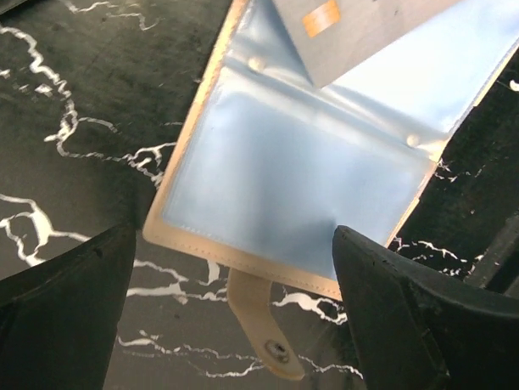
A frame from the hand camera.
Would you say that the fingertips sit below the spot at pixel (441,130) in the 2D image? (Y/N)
Y.
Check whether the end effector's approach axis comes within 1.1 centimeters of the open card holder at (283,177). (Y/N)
N
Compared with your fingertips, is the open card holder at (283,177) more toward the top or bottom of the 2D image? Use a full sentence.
The open card holder at (283,177) is nearer the top of the 2D image than the fingertips.
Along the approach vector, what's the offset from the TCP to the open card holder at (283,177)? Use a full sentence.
In the pointing direction, the distance still to close between the jaws and the open card holder at (283,177) is 0.7 inches.
